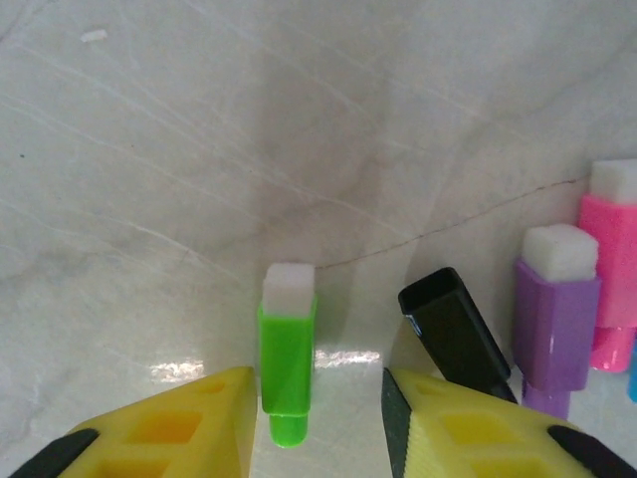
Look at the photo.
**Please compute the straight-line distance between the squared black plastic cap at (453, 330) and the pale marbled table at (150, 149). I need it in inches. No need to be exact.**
~3 inches

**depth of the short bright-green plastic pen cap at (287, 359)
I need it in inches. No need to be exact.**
~3 inches

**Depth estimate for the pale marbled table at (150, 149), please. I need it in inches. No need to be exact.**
~3 inches

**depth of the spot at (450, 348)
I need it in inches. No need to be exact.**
~3 inches

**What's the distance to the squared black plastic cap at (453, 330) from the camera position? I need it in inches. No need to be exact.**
~3 inches

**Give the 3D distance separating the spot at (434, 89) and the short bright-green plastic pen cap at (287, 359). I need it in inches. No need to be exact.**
~2 inches

